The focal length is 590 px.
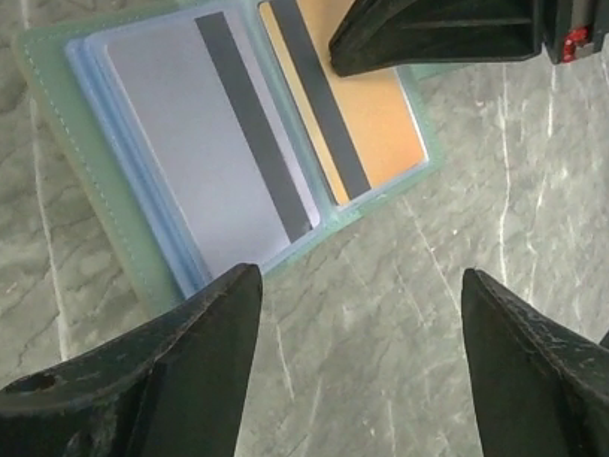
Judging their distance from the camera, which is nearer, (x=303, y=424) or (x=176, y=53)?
(x=176, y=53)

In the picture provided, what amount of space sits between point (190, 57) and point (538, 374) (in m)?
0.161

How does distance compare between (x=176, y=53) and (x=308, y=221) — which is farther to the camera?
(x=308, y=221)

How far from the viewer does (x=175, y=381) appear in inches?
3.65

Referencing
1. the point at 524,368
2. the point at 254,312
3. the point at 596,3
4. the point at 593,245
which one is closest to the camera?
the point at 524,368

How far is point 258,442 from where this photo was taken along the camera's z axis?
228mm

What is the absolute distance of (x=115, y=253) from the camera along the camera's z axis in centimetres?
20.0

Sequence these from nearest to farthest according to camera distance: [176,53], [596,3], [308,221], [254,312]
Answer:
1. [254,312]
2. [596,3]
3. [176,53]
4. [308,221]

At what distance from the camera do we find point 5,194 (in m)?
0.183

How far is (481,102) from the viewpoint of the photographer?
0.300 metres

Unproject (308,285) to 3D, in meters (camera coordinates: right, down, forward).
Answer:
(0.002, 0.023, 0.240)

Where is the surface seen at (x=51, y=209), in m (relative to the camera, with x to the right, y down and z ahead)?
(-0.078, -0.006, 0.190)

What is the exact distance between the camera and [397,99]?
261mm

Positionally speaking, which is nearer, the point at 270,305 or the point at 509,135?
the point at 270,305

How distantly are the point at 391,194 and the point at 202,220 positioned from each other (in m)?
0.094

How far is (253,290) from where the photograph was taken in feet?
0.474

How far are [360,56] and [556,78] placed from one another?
0.571 ft

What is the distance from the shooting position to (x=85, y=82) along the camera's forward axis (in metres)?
0.188

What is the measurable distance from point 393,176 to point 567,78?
0.552 ft

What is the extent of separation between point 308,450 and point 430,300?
0.089m

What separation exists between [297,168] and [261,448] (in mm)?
108

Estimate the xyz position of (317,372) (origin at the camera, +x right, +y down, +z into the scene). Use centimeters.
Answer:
(0.6, 5.9, 24.2)

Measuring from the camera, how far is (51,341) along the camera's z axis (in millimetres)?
190
